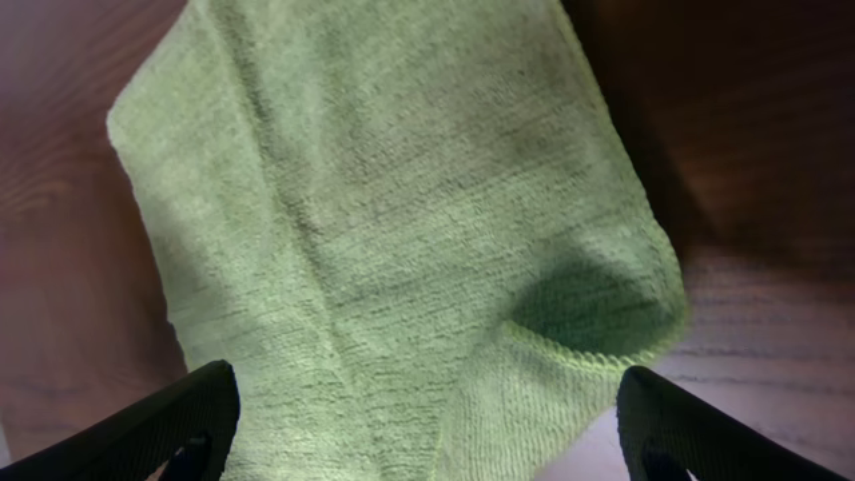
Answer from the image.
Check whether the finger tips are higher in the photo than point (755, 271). No.
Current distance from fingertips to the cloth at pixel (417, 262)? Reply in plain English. 3.3 inches in a straight line.
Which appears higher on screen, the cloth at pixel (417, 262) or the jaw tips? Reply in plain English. The cloth at pixel (417, 262) is higher in the photo.
